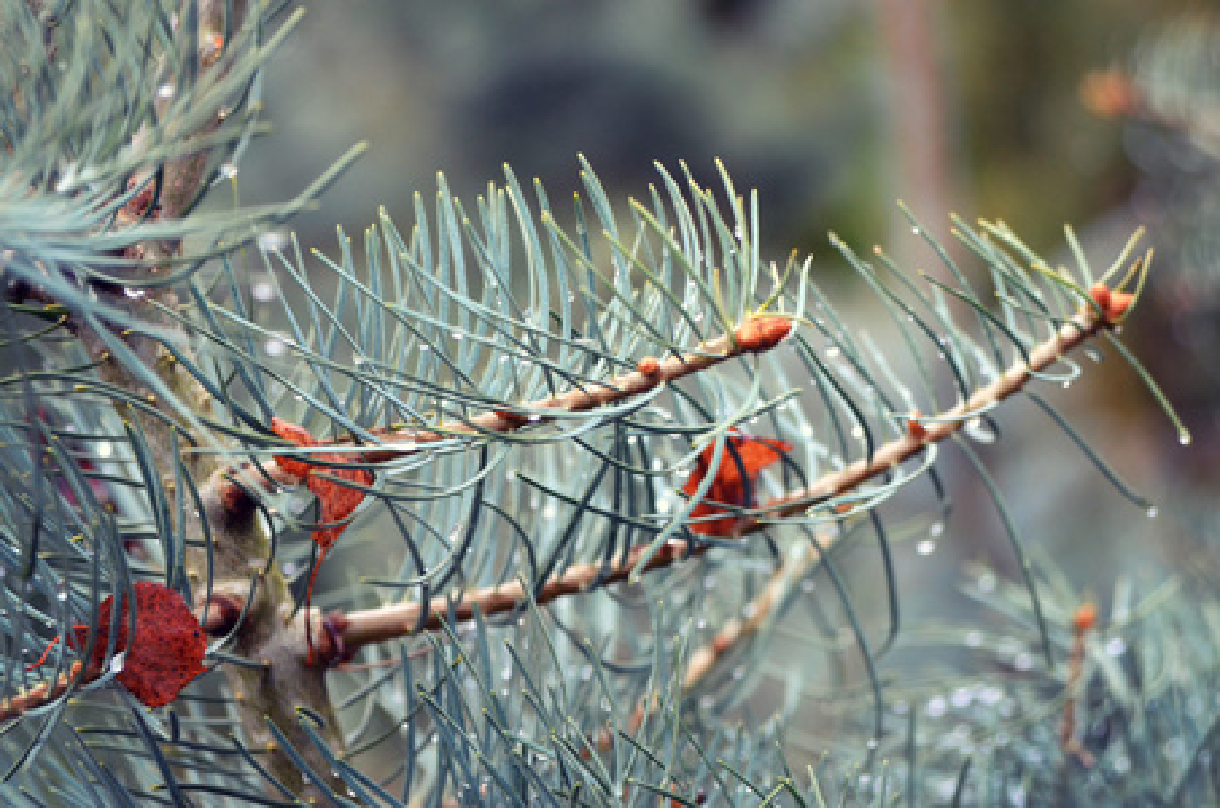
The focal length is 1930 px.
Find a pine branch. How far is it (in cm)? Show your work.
Position in the image: (680, 550)
Opposite edges: (324, 653), (1110, 324)
Size in pixels = sqrt((1110 - 324)^2 + (653 - 324)^2) = 852 px
Real size: about 15.7 cm
Distance = focal length * real size / size in pixels = 1930 * 15.7 / 852 = 35.6 cm
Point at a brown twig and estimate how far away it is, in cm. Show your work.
Position in the image: (1073, 685)
Opposite edges: (1070, 755), (1083, 604)
Size in pixels = sqrt((1083 - 1070)^2 + (755 - 604)^2) = 152 px
Real size: about 3.8 cm
Distance = focal length * real size / size in pixels = 1930 * 3.8 / 152 = 48.2 cm
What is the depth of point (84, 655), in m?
0.305
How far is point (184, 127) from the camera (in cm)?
28.3
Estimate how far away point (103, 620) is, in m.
0.314
